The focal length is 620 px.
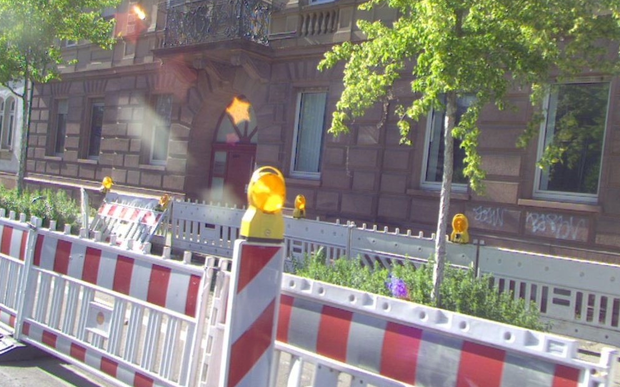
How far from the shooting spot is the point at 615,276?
7.24m

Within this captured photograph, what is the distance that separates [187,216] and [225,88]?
404 centimetres

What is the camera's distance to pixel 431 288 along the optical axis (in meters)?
7.01

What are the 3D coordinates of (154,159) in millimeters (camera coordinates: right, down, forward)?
(-4372, -920, 17181)

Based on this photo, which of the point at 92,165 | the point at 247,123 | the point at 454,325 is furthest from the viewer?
the point at 92,165

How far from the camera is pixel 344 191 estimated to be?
40.4 ft

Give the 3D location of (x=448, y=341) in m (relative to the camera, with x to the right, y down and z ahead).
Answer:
(1.40, 1.44, 6.28)

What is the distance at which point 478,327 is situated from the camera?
614 cm

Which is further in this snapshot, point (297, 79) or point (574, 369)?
point (297, 79)

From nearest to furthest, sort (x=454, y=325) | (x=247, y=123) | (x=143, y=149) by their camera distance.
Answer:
(x=454, y=325) < (x=247, y=123) < (x=143, y=149)

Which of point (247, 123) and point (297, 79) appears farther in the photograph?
point (247, 123)

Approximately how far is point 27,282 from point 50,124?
17.7 metres

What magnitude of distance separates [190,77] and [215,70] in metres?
1.36

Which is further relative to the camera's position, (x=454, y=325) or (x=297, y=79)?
(x=297, y=79)

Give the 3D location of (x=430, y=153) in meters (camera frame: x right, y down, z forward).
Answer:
(2.21, -0.70, 11.48)

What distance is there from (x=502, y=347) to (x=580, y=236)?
3.92m

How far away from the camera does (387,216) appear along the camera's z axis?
11633 millimetres

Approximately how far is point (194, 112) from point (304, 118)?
11.0ft

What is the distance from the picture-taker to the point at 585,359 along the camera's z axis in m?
7.10

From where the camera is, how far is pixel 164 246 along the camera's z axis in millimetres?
12284

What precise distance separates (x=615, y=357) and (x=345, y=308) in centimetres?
329

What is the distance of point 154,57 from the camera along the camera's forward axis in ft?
56.2

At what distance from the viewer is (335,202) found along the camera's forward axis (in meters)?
12.4
